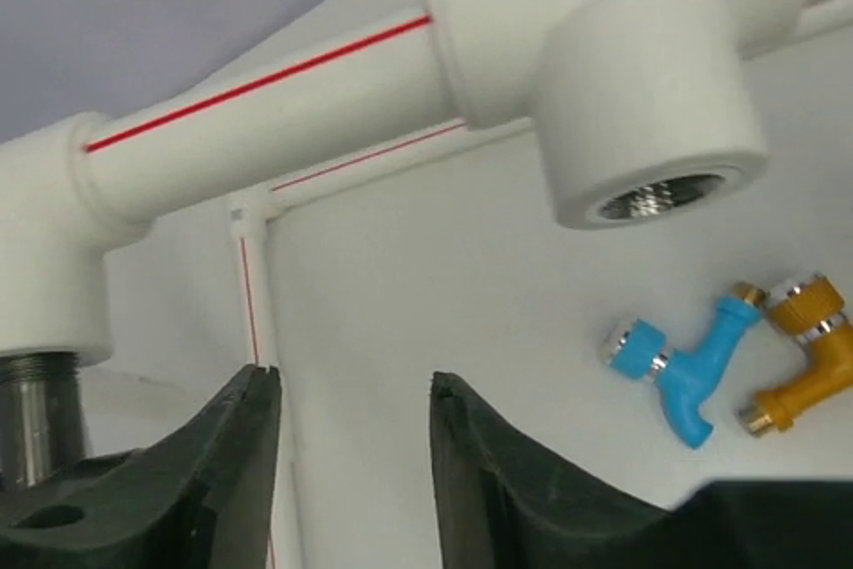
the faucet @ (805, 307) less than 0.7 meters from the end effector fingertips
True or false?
True.

